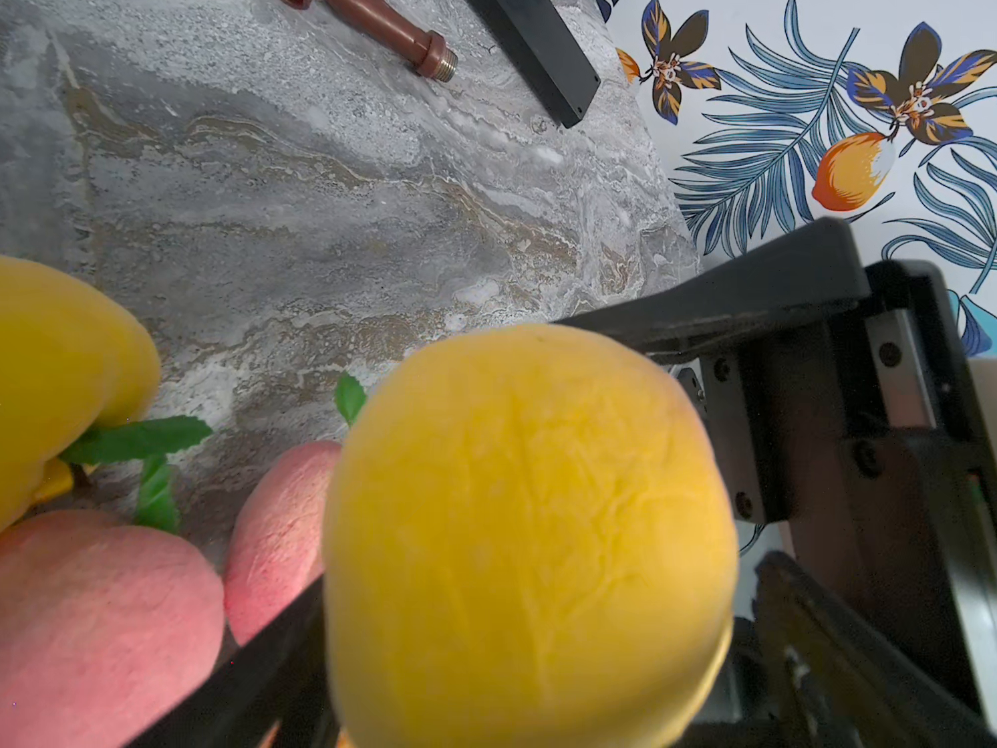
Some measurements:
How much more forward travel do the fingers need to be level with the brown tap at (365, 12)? 256 millimetres
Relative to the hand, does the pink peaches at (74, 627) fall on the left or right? left
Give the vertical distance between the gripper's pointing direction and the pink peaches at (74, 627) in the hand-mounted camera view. down 35 millimetres
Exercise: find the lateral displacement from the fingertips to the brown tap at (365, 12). left 119 millimetres
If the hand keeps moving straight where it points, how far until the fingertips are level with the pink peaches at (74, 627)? 11 millimetres
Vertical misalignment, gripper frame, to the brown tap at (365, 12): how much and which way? up 123 millimetres
